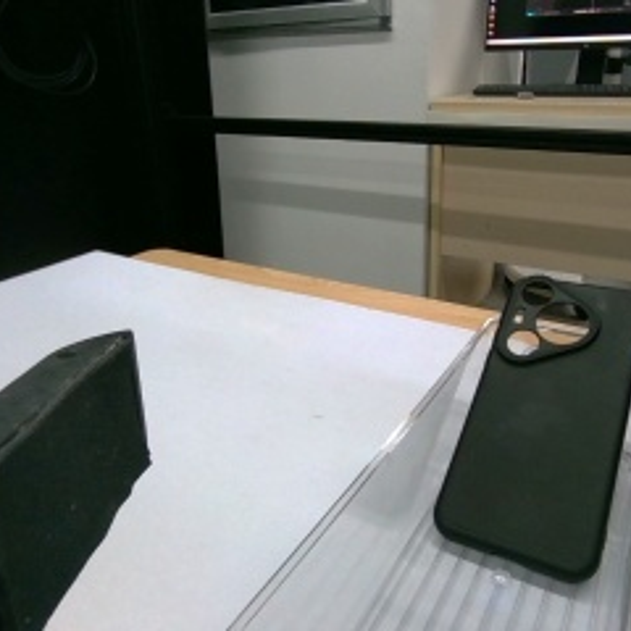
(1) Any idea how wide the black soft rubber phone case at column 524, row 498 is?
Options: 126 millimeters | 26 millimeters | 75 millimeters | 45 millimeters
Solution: 75 millimeters
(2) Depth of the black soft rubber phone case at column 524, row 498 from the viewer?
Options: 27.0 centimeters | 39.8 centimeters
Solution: 27.0 centimeters
